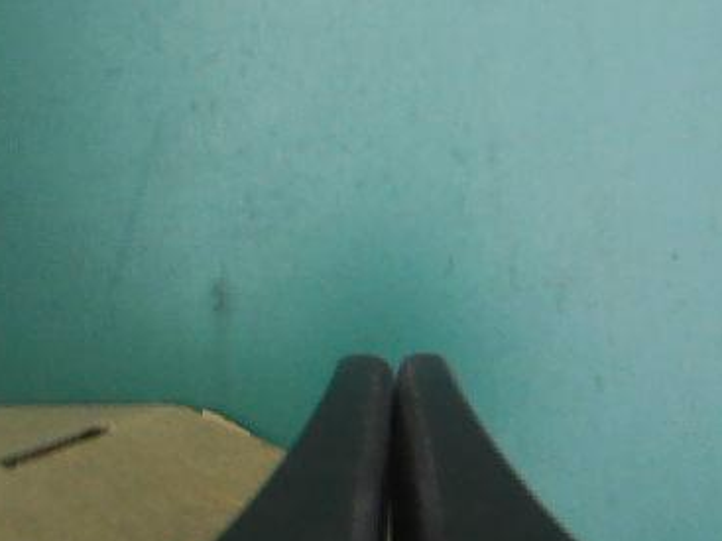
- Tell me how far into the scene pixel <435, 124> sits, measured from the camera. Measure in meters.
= 0.287
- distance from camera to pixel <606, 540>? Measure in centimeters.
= 28.5
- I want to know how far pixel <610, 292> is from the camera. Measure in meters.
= 0.284
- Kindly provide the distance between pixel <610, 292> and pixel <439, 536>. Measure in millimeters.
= 213
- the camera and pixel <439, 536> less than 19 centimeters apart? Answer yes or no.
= yes
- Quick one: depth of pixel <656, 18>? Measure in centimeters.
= 28.5
